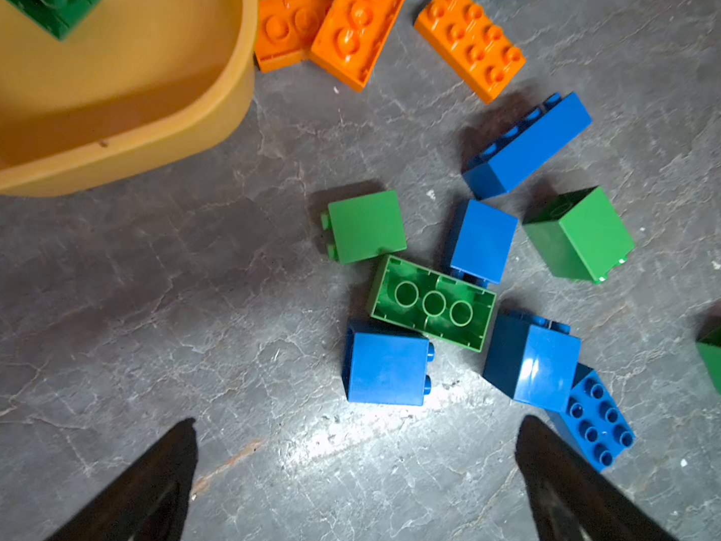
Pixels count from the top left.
Prompt: If the blue brick at pixel (558, 119) slid a bit leftward in the camera's view, would the room between it and the gripper become smaller or larger?
Response: smaller

Prompt: To spot the yellow tub at pixel (9, 111) near the beginning of an edge-to-edge sweep of the photo, should the sweep begin at the left or right edge?
Response: left

